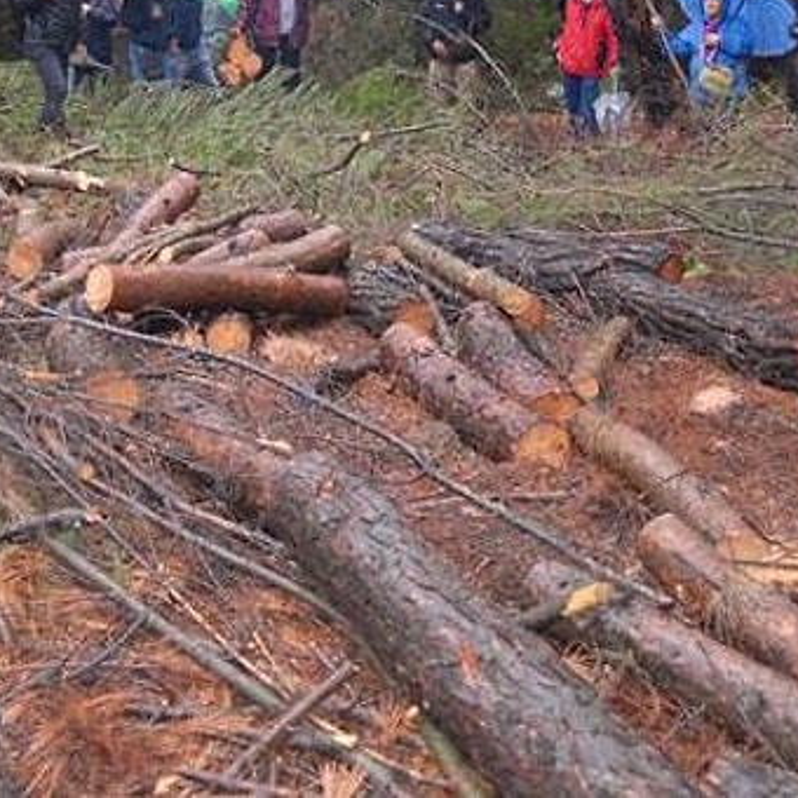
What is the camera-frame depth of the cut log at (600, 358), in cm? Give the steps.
Opposite edges: (621, 316), (580, 398)
True span across the line of sight ≈ 37.9 cm
Span in the image = √((621 − 580)² + (398 − 316)²) = 92 px
Focal length ≈ 1420 px
Distance = focal length × true span ÷ span in the image = 1420 × 37.9 ÷ 92 = 585.0 cm
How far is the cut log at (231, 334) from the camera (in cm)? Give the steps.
Opposite edges: (202, 332), (254, 332)
True span across the line of sight ≈ 22.6 cm
Span in the image = 254 − 202 = 52 px
Distance = focal length × true span ÷ span in the image = 1420 × 22.6 ÷ 52 = 617.2 cm
